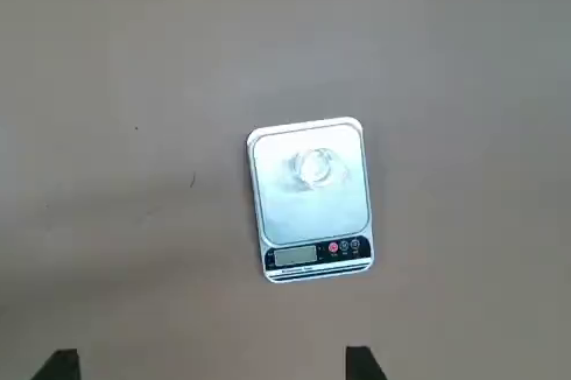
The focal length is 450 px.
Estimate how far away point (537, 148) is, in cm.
60.1
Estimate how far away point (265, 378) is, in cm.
62.8
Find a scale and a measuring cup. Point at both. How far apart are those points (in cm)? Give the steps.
Scale: pixel (291, 213), depth ≈ 57.2 cm
Measuring cup: pixel (316, 168), depth ≈ 56.0 cm
Difference in the image plane ≈ 6.4 cm
Depth difference = 57.2 - 56.0 = 1.2 cm
Total distance = √(difference in the image plane² + depth difference²) = √(6.4² + 1.2²) = 6.5 cm
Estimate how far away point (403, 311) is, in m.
0.623
